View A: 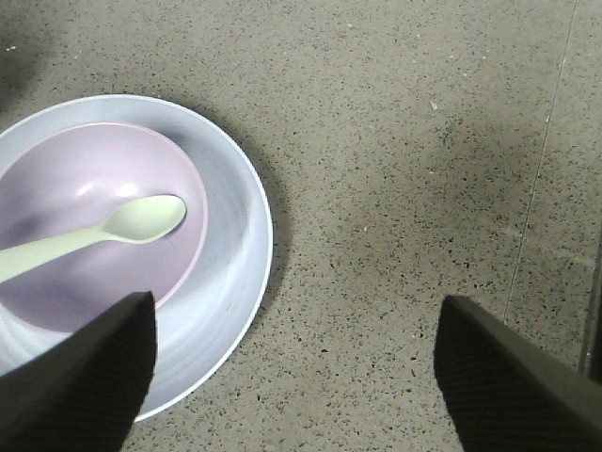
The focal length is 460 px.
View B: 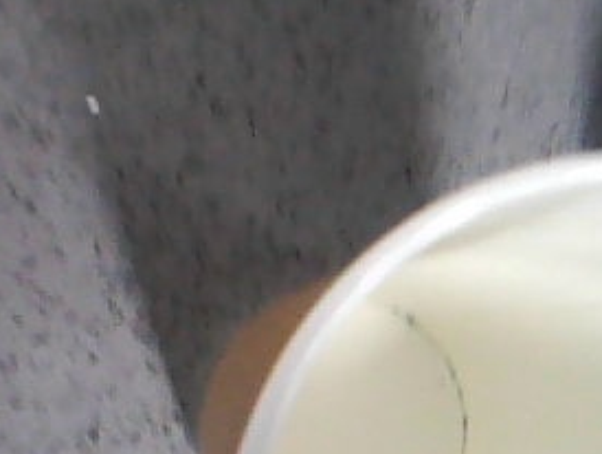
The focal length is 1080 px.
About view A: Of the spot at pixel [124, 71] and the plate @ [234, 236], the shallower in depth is the plate @ [234, 236].
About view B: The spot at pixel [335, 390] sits 234 millimetres from the camera.
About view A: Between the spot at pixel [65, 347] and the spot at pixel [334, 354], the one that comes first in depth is the spot at pixel [65, 347].
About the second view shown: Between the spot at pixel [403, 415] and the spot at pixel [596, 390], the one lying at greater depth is the spot at pixel [403, 415].
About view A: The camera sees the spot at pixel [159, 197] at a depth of 325 millimetres.
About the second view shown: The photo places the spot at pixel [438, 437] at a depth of 238 millimetres.
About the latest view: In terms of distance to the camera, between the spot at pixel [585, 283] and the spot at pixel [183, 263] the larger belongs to the spot at pixel [183, 263].
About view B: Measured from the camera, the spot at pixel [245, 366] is 214 millimetres away.
